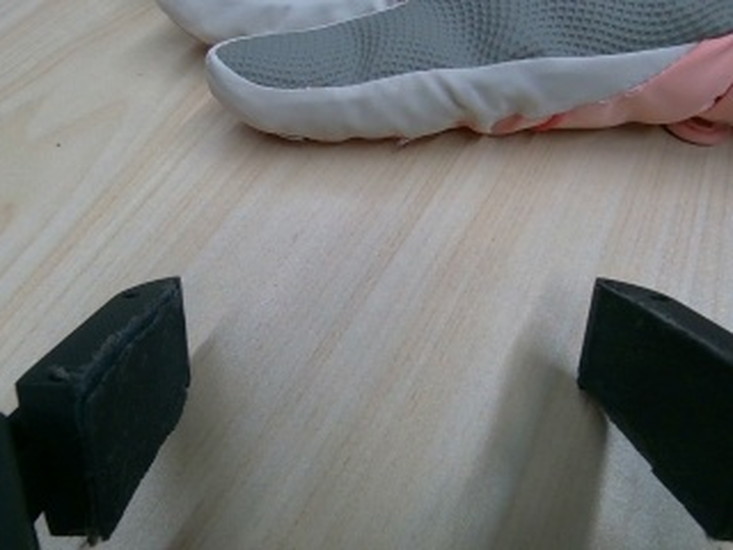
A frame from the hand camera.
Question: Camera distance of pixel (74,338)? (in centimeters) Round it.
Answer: 7

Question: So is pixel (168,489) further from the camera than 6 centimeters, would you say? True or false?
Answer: True

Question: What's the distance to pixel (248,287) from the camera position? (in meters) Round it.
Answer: 0.11

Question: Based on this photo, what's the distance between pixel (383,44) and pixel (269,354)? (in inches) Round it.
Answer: 3

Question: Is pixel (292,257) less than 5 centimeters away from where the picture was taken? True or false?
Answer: False

